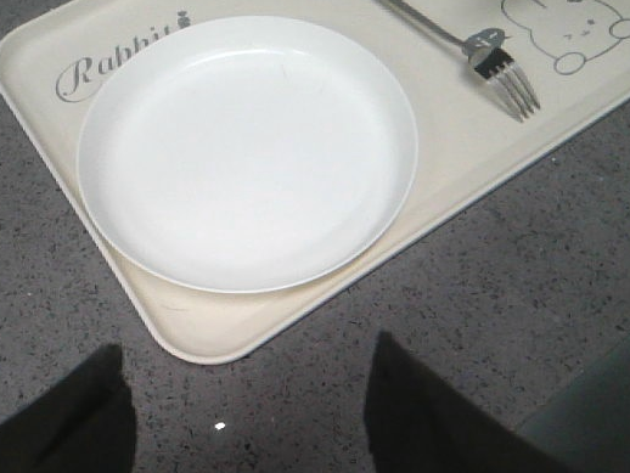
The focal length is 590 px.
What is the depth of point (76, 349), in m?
0.293
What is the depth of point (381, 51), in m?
0.367
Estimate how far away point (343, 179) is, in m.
0.323
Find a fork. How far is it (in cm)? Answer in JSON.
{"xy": [490, 62], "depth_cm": 34.2}
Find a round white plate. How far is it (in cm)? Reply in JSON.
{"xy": [247, 150], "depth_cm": 33.7}
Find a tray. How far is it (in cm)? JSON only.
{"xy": [52, 62], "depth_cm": 38.2}
